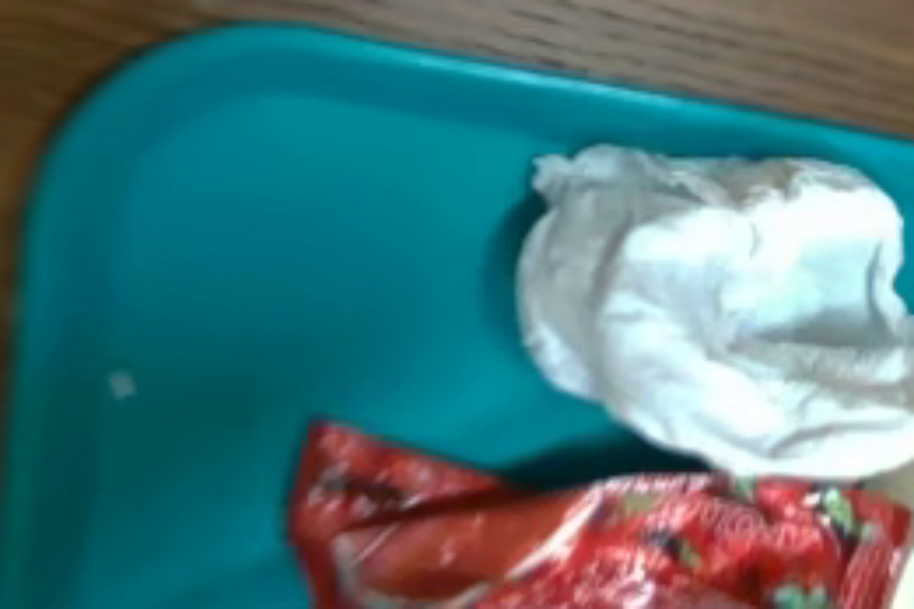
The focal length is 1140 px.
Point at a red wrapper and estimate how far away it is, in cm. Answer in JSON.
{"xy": [695, 579], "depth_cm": 26.0}
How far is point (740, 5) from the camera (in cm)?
26.4
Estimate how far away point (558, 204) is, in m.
0.246
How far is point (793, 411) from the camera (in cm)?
24.1
